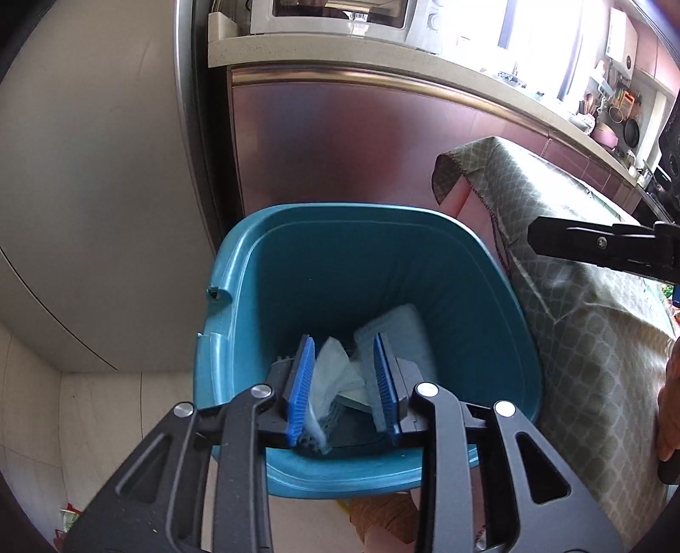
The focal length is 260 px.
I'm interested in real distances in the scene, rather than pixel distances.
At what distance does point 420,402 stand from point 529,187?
21.1 cm

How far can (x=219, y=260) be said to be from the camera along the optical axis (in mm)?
150

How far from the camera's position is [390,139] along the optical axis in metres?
0.395

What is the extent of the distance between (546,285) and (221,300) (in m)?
0.198

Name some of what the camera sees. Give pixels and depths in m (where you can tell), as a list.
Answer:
- white foam net (399, 332)
- teal trash bin (238, 306): 0.146 m
- crumpled white tissue (335, 374): 0.240 m
- brown cabinet (361, 141): 0.387 m
- grey fridge (93, 169)

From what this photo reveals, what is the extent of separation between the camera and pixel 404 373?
0.089 meters

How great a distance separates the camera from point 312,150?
1.254 ft

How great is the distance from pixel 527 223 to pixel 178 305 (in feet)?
1.800

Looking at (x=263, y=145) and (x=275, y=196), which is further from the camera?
(x=275, y=196)

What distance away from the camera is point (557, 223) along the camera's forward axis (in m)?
0.092

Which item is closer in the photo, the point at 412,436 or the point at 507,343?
the point at 412,436

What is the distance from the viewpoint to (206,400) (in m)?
0.097

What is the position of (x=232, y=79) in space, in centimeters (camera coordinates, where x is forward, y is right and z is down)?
(25.9, -15.0, -26.6)

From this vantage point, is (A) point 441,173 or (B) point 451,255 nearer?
(B) point 451,255

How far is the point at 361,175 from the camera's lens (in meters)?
0.441

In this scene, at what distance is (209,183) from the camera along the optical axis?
339 millimetres

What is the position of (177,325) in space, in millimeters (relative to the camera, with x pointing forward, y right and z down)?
(483, -360, 110)

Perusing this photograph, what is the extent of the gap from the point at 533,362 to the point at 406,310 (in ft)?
0.489
